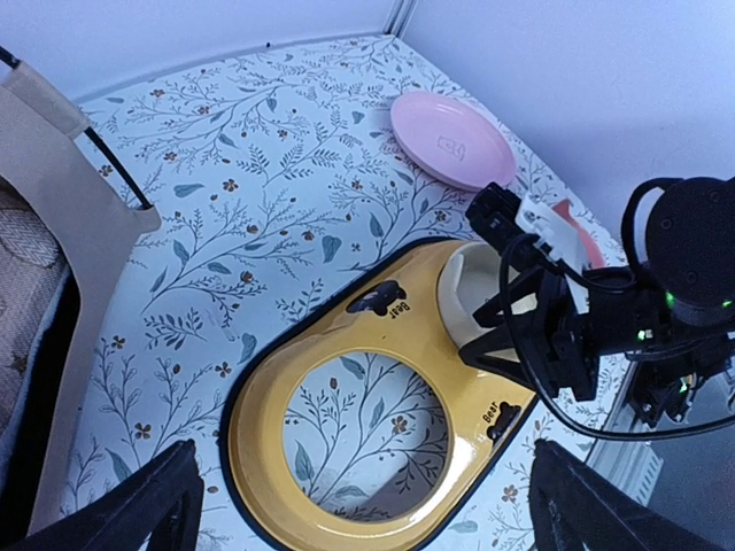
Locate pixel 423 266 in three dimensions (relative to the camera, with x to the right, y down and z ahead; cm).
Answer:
(5.4, -0.3, 35.4)

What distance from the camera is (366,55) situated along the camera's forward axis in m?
0.616

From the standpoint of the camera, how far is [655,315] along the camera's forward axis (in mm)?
188

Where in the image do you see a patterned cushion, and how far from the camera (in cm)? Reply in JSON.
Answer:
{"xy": [23, 276], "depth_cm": 19.8}

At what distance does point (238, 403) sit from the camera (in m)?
0.273

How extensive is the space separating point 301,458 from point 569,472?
0.245 meters

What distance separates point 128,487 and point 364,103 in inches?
21.70

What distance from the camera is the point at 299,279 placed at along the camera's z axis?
0.357 m

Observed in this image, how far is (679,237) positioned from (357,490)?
0.906 feet

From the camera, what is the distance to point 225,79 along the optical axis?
0.474m

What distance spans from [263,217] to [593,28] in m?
0.583

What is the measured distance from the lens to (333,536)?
0.220m

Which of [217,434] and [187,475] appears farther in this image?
[217,434]

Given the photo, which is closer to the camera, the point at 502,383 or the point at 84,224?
the point at 84,224

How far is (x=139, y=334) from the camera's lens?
283 mm

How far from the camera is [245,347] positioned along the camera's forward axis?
0.309 m

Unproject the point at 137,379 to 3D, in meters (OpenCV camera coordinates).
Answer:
(-0.178, 0.086, 0.265)

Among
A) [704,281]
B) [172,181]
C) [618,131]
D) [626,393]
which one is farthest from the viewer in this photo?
[618,131]
